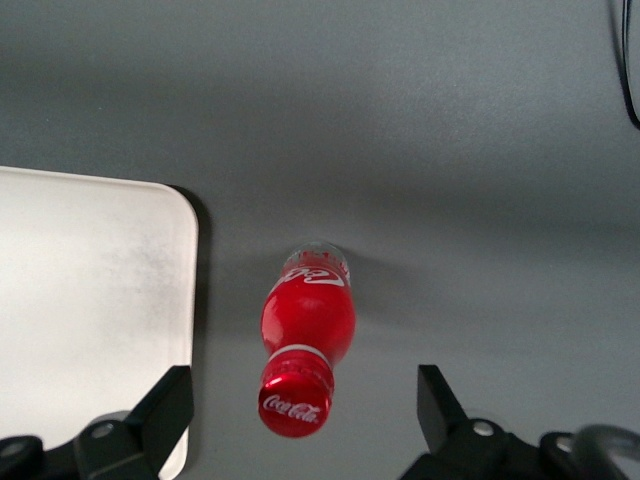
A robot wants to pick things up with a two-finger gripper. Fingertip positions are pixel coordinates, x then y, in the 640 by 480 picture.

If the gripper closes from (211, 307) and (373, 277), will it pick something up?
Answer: No

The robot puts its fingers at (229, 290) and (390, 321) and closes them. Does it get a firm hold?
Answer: No

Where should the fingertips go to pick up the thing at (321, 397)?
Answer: [[241, 358], [356, 368]]

